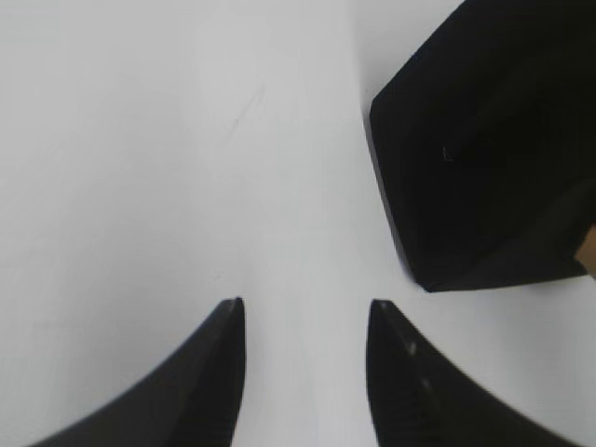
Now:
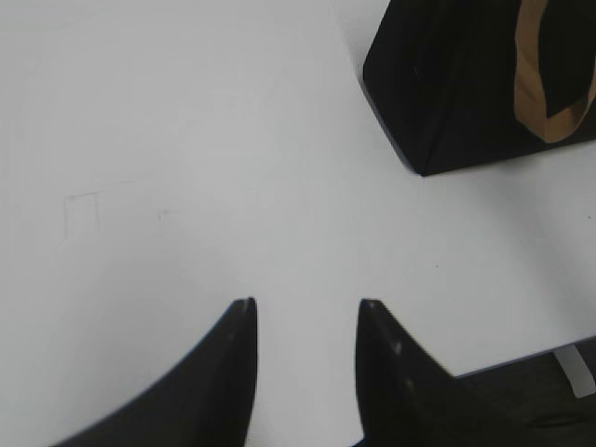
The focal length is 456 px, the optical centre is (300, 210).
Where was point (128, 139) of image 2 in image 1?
out of view
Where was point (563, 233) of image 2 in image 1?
[574, 404]
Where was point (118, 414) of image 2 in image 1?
on the gripper
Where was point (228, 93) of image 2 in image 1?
[121, 119]
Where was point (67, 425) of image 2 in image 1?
out of view
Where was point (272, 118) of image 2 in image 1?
[184, 171]
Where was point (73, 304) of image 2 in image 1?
out of view
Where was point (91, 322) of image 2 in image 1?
out of view
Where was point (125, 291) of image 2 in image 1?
out of view
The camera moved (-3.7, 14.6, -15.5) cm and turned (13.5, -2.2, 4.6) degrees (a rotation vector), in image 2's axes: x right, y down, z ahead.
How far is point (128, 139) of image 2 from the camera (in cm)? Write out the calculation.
Same point in image 1: out of view, so can't triangulate
Depth ≈ 43.6 cm
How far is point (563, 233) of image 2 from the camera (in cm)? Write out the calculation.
Same point in image 1: (574, 404)
Lens distortion: small
With the camera's turn undone = (574, 404) rotated by (-13.5, 2.2, -4.6) degrees = (662, 527)
Shift in y = 527 - 233 = 294 px
Pixels from centre = 527 - 210 = 317 px
Depth = (focal length * move down - pixels from centre * move ahead) / shift = (456 * 14.6 - 317 * (-15.5)) / 294 = (6657.6 - (-4913.5)) / 294 = 11571.1 / 294 = 39.4 cm
